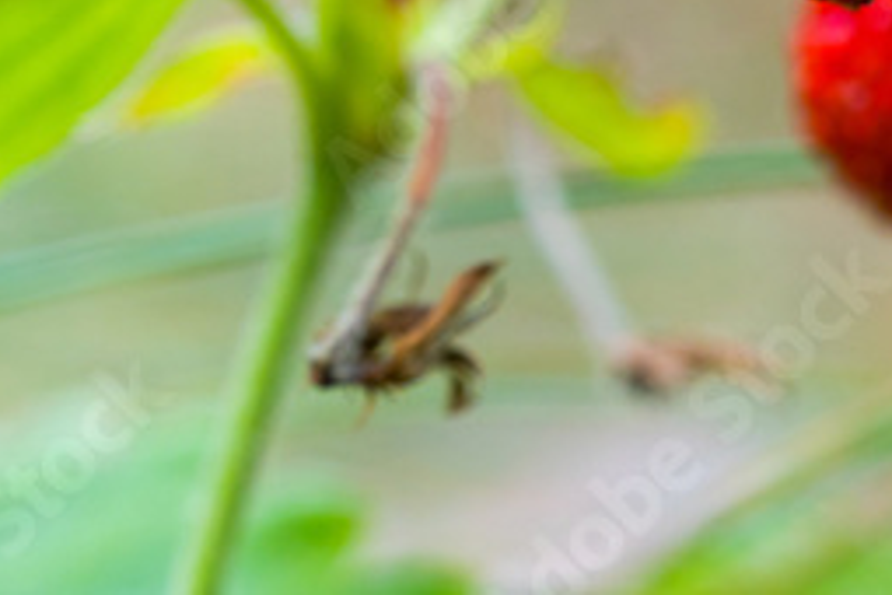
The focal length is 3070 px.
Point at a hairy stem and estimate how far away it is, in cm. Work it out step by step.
Pixel: (397, 236)
Edge pixels: (334, 379), (449, 82)
Span in the image = √((449 - 334)² + (379 - 82)²) = 318 px
True span ≈ 1.1 cm
Depth = focal length × true span / span in the image = 3070 × 1.1 / 318 = 10.6 cm
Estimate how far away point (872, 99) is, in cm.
12.1
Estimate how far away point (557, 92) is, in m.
0.135
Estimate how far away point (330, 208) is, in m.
0.117
